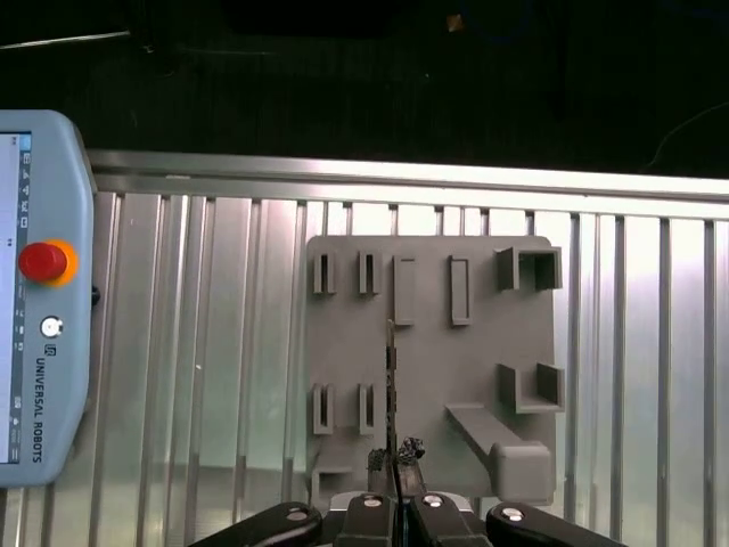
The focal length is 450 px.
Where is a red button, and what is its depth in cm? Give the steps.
Position in the image: (41, 261)
Edge pixels: (42, 243), (42, 282)
Size in the image = 282 - 243 = 39 px
Actual size ≈ 2.9 cm
Depth = focal length · actual size / size in the image = 450 · 2.9 / 39 = 33.5 cm
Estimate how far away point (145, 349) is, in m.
0.381
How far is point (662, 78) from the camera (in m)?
1.229
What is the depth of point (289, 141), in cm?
118.4
